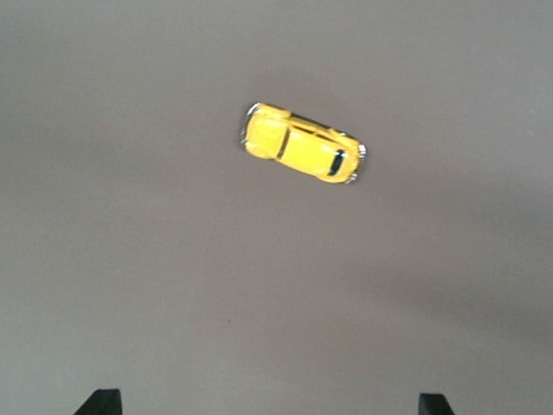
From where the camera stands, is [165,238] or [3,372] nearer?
[165,238]

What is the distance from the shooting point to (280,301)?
0.530 m

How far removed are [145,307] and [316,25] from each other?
34.1 centimetres

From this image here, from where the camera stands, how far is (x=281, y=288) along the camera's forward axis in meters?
0.525

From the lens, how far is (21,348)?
1.954 ft

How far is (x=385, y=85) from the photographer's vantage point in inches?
17.57

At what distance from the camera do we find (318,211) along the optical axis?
0.493 metres

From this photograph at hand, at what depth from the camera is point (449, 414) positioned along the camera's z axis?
129 millimetres

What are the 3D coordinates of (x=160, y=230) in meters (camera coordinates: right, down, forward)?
(-0.117, 0.024, 0.522)

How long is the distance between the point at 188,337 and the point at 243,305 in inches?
3.08

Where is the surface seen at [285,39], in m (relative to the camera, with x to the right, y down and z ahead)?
(0.009, -0.147, 0.446)

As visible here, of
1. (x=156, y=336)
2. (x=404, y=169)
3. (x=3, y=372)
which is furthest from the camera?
(x=3, y=372)

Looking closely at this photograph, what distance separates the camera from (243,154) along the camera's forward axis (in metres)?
0.485

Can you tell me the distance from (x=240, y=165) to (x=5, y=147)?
23.5cm

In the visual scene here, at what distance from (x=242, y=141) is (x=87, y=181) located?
0.165 meters

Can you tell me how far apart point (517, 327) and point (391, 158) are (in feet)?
0.733

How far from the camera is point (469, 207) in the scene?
46.9 centimetres

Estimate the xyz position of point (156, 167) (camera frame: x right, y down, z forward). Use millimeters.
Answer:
(-116, -39, 500)

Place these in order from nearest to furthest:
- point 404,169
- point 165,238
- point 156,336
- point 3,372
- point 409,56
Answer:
1. point 409,56
2. point 404,169
3. point 165,238
4. point 156,336
5. point 3,372

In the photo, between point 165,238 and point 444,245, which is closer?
point 444,245

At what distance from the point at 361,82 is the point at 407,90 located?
42mm

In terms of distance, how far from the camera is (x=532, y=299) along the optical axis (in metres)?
0.489

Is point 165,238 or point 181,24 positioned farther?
point 165,238
